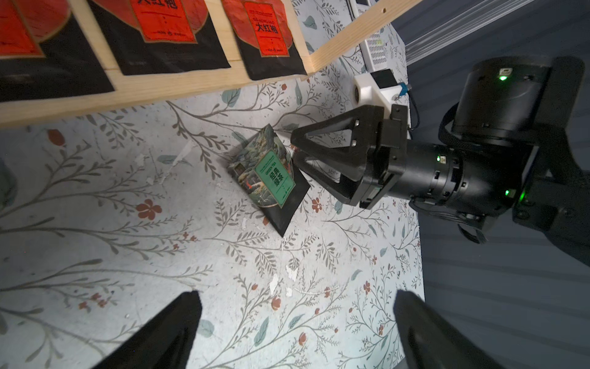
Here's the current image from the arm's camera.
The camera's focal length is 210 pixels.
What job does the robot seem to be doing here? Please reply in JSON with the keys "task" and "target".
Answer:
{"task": "picking up or placing a small packet", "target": "dark packet with a green label"}
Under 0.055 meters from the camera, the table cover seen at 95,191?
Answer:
No.
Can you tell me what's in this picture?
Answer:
A black robot arm with a gripper reaches over a floral-patterned tabletop toward a small dark packet with a green label, near a wooden holder of dark packets with red labels.
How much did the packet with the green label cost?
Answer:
The photo can't tell me that.
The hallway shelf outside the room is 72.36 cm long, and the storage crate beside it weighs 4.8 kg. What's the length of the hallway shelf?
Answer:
The hallway shelf is 72.36 cm long.
